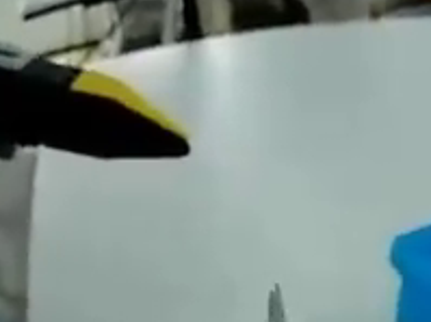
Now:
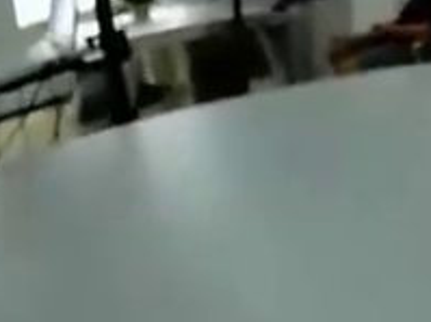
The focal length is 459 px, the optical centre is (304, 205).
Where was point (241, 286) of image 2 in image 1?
[359, 146]
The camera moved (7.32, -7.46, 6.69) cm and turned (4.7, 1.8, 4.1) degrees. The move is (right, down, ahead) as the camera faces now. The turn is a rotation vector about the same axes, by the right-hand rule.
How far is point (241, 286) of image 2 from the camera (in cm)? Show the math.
Same point in image 1: (359, 146)
Lens distortion: small
With the camera's turn undone = (359, 146) rotated by (-4.7, -1.8, -4.1) degrees = (341, 181)
Shift in y = 181 - 286 = -105 px
Pixels from centre = 181 - 205 = -24 px
Depth = (focal length × move down - pixels from centre × move ahead) / shift = (459 × (-7.46) - (-24) × 6.69) / (-105) = (-3424.14 - (-160.56)) / (-105) = -3263.58 / (-105) = 31.1 cm
